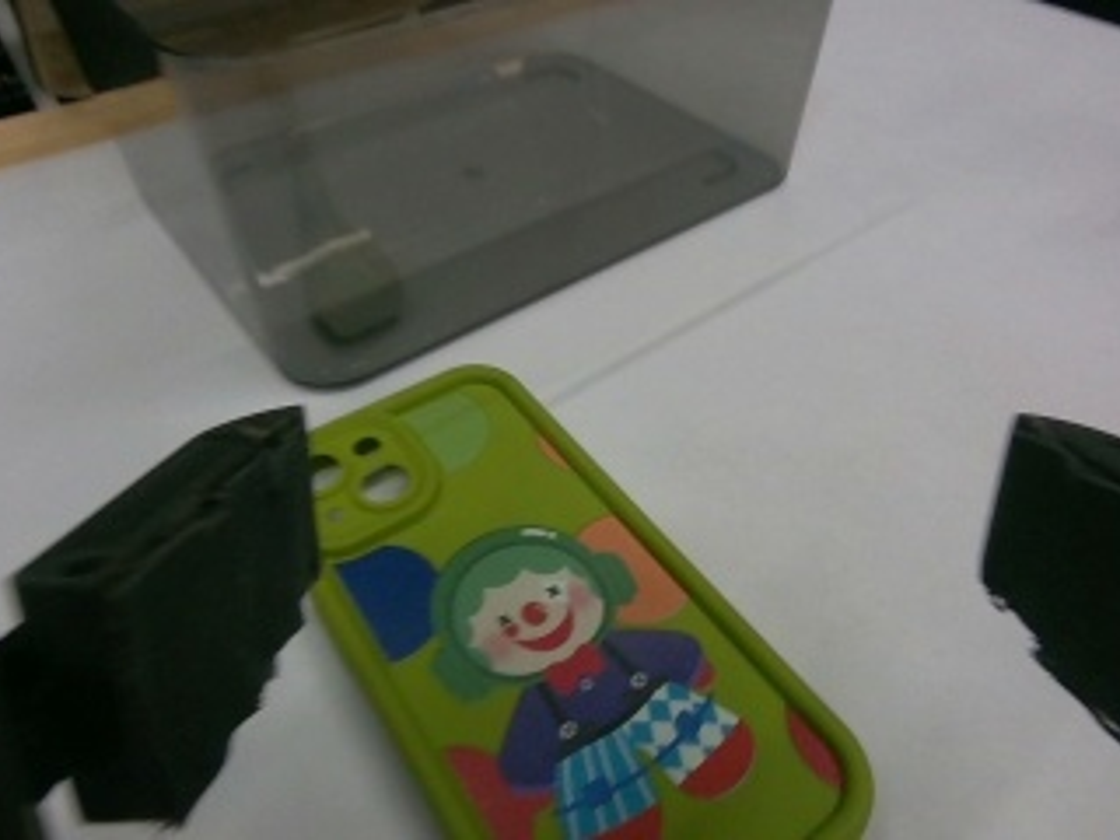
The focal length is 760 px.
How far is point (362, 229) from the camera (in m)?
0.198
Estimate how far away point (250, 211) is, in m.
0.183
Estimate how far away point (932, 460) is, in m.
0.218
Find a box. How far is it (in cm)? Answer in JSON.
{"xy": [425, 155], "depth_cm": 19.7}
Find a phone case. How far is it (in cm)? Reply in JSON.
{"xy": [600, 712], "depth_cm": 15.4}
